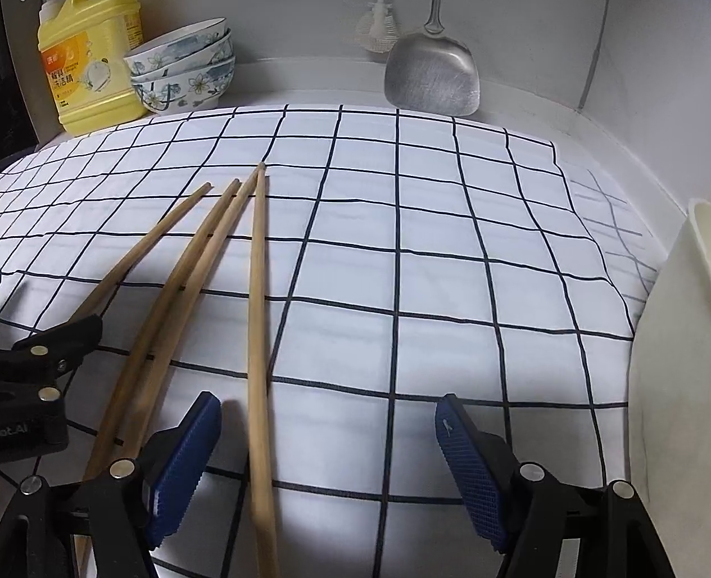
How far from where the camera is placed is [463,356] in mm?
135

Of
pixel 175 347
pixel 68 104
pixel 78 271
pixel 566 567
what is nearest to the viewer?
pixel 566 567

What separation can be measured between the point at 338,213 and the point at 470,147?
0.440 ft

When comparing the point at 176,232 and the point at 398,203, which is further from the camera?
the point at 398,203

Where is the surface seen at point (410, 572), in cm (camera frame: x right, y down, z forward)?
(1.9, 8.6, 7.9)

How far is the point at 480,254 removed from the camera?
0.175 m

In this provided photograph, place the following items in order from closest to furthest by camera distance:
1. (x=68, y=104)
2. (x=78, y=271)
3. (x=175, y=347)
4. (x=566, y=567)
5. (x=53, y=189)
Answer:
(x=566, y=567) → (x=175, y=347) → (x=78, y=271) → (x=53, y=189) → (x=68, y=104)

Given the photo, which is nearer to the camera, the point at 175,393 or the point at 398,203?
the point at 175,393

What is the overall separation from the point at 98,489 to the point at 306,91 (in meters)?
0.409

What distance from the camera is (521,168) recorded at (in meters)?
0.238

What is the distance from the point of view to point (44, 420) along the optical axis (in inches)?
2.45

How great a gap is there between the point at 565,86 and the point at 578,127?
56 millimetres

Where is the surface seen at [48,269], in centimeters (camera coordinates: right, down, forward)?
(-19.1, -1.8, 15.2)

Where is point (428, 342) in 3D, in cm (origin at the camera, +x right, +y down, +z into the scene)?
(3.0, 2.1, 13.8)

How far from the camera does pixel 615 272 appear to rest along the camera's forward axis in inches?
7.02

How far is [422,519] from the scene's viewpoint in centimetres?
9.2

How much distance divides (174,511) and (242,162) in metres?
0.222

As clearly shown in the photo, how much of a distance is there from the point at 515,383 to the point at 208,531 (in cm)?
12.7

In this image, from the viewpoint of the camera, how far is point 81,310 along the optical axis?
13.5cm

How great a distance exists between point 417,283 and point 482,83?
336 mm

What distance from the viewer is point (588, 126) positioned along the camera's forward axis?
0.329 metres

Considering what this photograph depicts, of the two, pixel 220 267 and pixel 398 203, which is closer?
pixel 220 267

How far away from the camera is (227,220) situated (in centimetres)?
17.8
